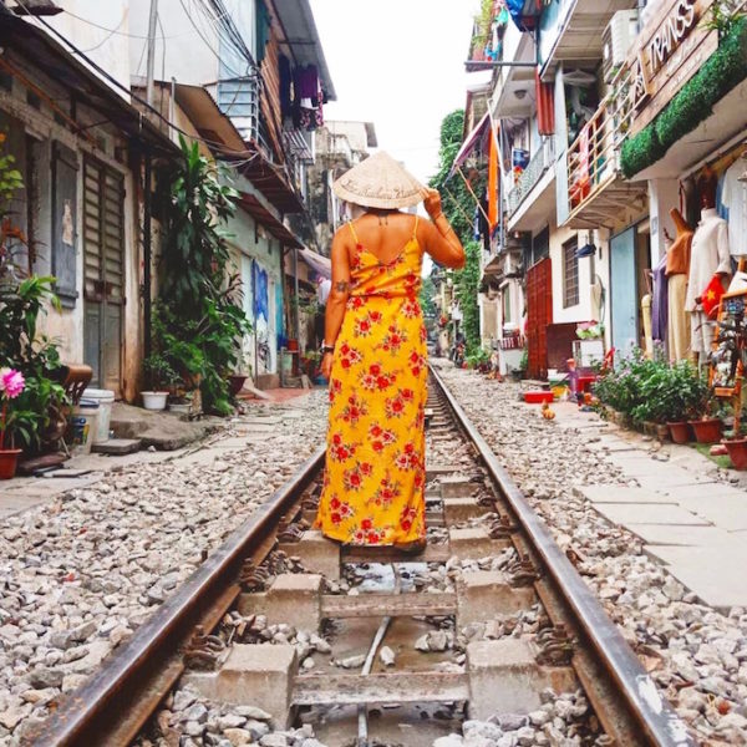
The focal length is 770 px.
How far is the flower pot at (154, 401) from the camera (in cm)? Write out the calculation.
Edge pixels: (141, 395), (168, 395)
Physical size ≈ 34.0 cm
Apparent size = 168 - 141 = 27 px
Distance = focal length * physical size / apparent size = 770 * 34.0 / 27 = 969.6 cm
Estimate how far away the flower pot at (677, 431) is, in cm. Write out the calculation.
Edge pixels: (668, 433), (690, 433)
Physical size ≈ 20.9 cm
Apparent size = 690 - 668 = 22 px
Distance = focal length * physical size / apparent size = 770 * 20.9 / 22 = 731.5 cm
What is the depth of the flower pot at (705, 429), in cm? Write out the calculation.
Edge pixels: (689, 424), (720, 424)
Physical size ≈ 28.5 cm
Apparent size = 720 - 689 = 31 px
Distance = focal length * physical size / apparent size = 770 * 28.5 / 31 = 707.9 cm
